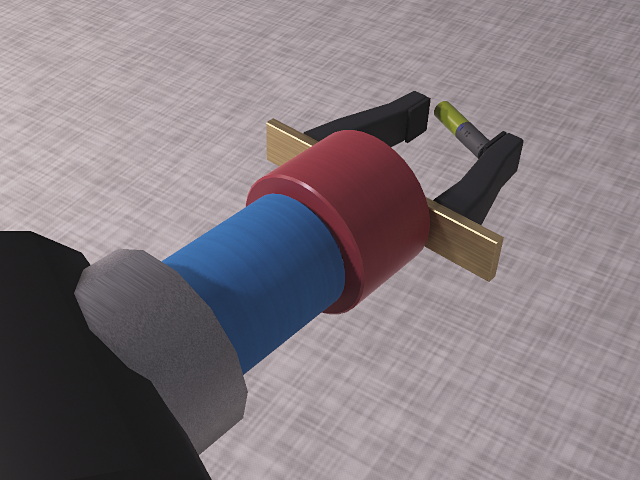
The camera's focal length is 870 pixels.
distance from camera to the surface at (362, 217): 0.353 m
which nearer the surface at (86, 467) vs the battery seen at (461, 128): the surface at (86, 467)
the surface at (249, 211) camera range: 0.353 m
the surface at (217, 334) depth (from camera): 0.299 m
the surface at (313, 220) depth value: 0.350 m
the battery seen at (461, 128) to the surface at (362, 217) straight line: 0.116 m
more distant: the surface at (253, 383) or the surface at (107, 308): the surface at (253, 383)
